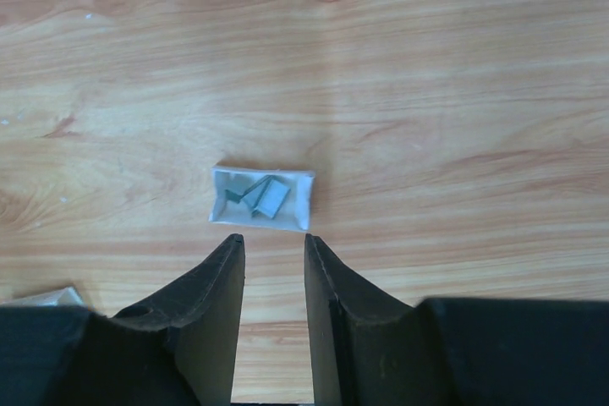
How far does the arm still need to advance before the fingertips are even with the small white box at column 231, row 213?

41 mm.

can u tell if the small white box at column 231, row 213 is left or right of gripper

The small white box at column 231, row 213? left.

